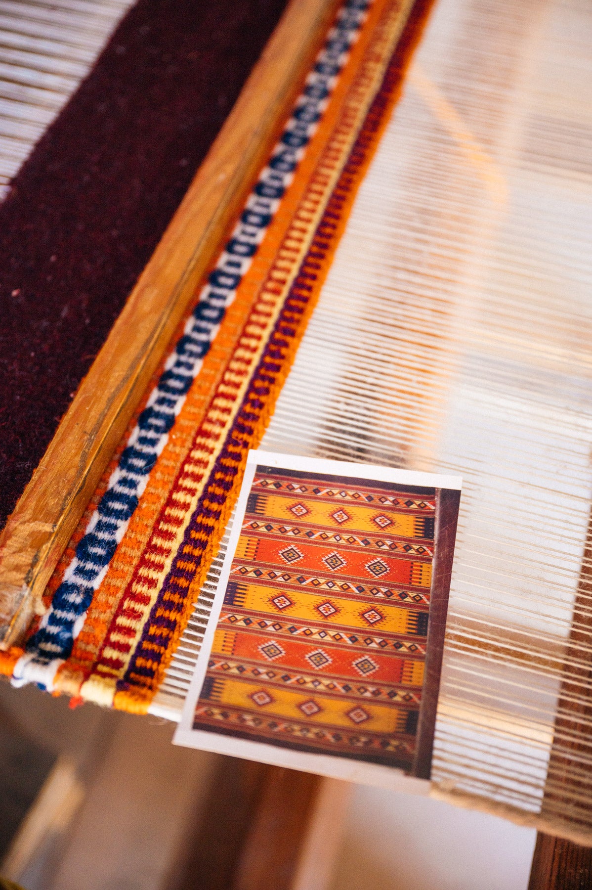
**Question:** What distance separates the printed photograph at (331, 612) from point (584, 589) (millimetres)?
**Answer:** 127 millimetres

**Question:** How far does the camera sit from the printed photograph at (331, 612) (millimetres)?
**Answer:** 339 millimetres

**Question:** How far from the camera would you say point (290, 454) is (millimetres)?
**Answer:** 373 millimetres

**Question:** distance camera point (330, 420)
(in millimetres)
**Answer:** 381 millimetres

